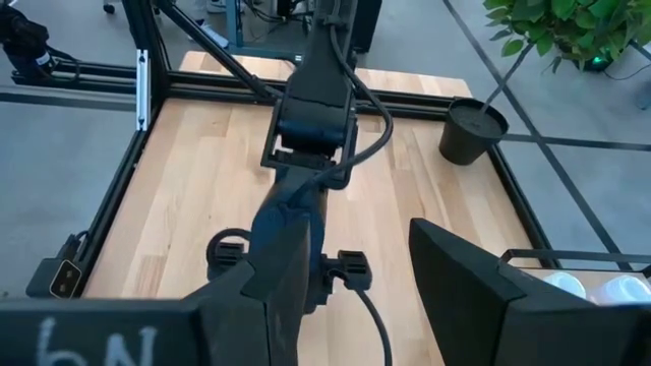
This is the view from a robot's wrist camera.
### If I'm looking through this camera, how far away is the spot at pixel (470, 80) (m)? Digits only.
2.66

### What is the Euclidean distance between the spot at pixel (270, 194) and the spot at pixel (517, 157) (m)? Digits only.
2.30

### Looking at this photo, is the spot at pixel (93, 183) farther from the camera than the spot at pixel (270, 194)?
yes

